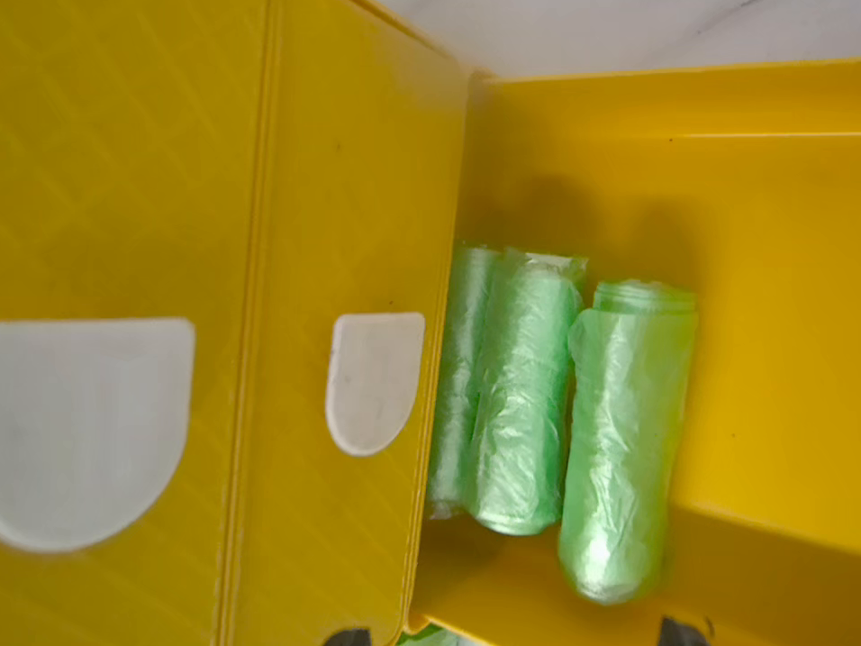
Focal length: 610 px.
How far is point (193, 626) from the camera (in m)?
0.136
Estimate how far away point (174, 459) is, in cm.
11.8
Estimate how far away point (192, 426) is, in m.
0.128
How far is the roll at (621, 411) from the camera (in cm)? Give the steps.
Real size ≈ 10.6 cm
Opposite edges: (594, 599), (641, 282)
Apparent size = √((641 − 594)² + (599 − 282)²) = 320 px
Depth = focal length × real size ÷ apparent size = 610 × 10.6 ÷ 320 = 20.2 cm
